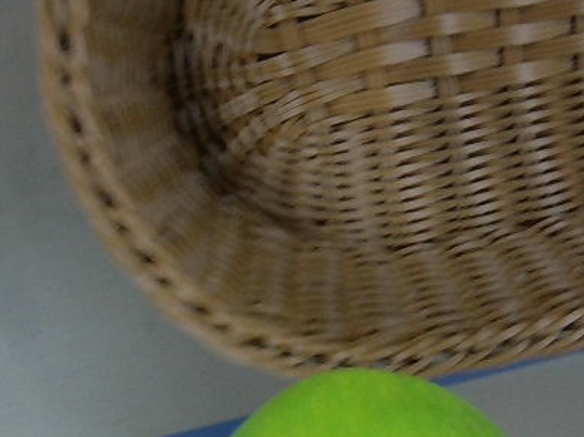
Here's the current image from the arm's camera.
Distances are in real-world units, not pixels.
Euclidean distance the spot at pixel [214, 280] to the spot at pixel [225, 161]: 6 cm
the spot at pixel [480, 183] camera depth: 31 cm
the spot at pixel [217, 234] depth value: 28 cm
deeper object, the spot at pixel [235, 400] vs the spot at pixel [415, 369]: the spot at pixel [235, 400]
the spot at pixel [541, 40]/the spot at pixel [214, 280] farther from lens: the spot at pixel [541, 40]
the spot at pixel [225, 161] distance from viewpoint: 29 cm
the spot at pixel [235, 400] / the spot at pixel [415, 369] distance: 11 cm
